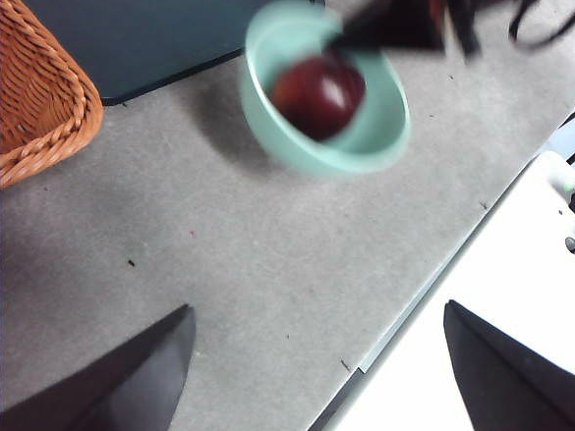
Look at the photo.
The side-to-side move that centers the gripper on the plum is two millimetres to the left.
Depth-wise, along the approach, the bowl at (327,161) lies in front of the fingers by one hundred eighty-three millimetres.
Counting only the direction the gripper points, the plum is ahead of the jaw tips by two hundred seven millimetres.
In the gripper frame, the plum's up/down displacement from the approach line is thirty-six millimetres up.
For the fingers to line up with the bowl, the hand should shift three millimetres to the right.
